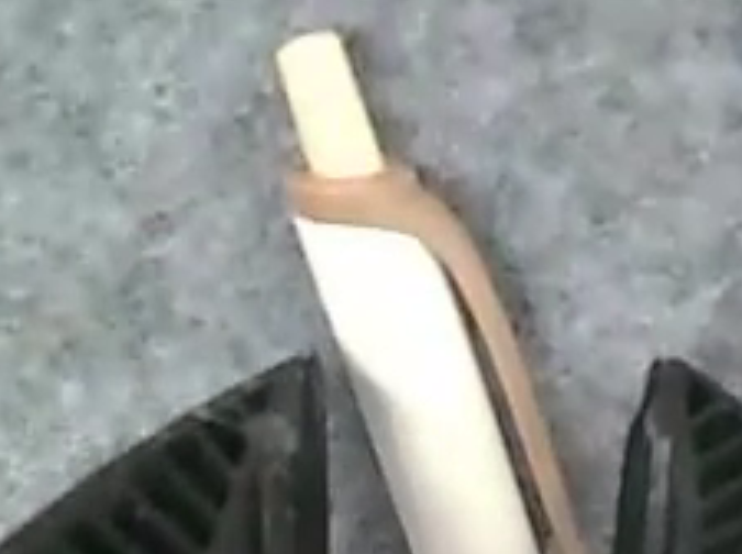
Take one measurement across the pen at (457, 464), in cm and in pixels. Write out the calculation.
Real span ≈ 1.6 cm
Edges: (387, 490), (548, 432)
Apparent span = √((548 − 387)² + (490 − 432)²) = 171 px
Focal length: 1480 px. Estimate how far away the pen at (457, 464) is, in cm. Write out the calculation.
Distance = focal length × real span ÷ apparent span = 1480 × 1.6 ÷ 171 = 13.8 cm
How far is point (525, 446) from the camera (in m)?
0.136
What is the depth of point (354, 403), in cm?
13.5
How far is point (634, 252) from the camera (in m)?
0.131
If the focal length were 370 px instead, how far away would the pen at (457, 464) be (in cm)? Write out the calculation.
Distance = focal length × real span ÷ apparent span = 370 × 1.6 ÷ 171 = 3.5 cm
